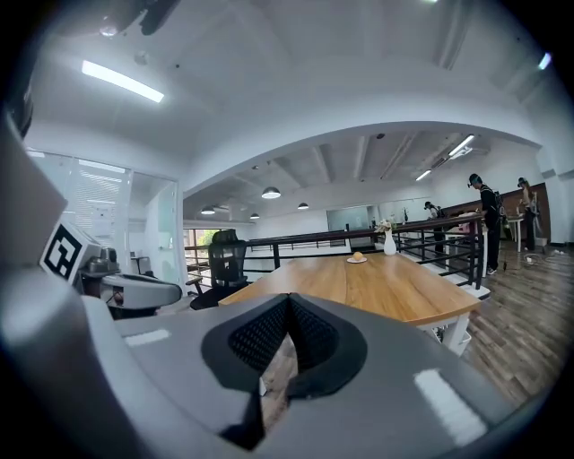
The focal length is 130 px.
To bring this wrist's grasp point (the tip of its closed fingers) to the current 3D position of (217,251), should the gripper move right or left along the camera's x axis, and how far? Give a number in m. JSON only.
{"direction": "left", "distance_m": 0.904}

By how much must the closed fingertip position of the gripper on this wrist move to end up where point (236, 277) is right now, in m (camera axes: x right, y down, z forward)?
(-0.636, 0.576, 1.466)

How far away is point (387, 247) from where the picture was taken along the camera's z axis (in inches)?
40.78

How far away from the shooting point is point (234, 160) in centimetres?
202.2

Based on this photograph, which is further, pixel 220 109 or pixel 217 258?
pixel 220 109

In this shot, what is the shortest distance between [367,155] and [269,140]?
4204mm

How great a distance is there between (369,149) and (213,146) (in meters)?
4.613

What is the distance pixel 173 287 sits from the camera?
0.453 feet

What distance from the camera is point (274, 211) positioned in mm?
7397

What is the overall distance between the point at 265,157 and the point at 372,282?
200.9 centimetres

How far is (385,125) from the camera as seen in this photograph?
1.199 meters

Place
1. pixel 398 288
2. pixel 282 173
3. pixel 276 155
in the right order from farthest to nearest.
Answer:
pixel 282 173 → pixel 276 155 → pixel 398 288

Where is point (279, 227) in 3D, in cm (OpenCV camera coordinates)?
(-46.3, 0.0, 737.1)

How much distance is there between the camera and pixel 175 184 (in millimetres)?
2423

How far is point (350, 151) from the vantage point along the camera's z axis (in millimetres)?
4226

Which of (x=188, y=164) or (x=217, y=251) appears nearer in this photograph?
(x=217, y=251)

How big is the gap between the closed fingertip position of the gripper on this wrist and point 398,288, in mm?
642

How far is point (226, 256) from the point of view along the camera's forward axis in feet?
5.288

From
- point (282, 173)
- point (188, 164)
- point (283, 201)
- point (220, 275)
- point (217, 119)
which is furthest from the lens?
point (283, 201)

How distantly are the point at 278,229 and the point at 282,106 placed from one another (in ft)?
19.791

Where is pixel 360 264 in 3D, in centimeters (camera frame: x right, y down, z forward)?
(53.3, 27.5, 89.6)

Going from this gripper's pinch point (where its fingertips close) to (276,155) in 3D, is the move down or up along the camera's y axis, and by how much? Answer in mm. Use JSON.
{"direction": "up", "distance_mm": 1122}

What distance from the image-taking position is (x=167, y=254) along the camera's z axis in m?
2.430

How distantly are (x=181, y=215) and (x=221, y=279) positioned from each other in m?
1.990

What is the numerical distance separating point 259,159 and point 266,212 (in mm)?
5595

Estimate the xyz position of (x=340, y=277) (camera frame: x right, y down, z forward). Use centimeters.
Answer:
(30.7, 29.4, 73.3)

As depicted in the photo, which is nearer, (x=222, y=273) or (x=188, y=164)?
(x=222, y=273)
